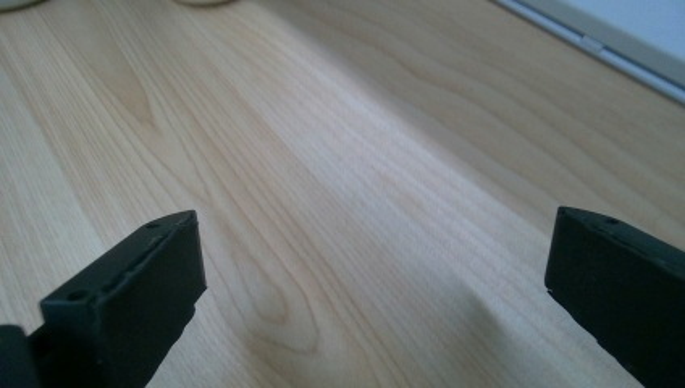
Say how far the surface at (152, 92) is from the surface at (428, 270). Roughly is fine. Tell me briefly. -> My estimate is 14 cm.
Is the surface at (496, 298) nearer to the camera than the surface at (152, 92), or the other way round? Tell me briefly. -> The surface at (496, 298) sits closer.
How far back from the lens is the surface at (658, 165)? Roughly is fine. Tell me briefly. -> Looks like 14 cm.
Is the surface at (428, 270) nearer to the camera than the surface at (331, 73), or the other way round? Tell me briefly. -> The nearer one is the surface at (428, 270).
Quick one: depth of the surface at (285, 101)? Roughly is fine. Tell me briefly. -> Roughly 16 cm.
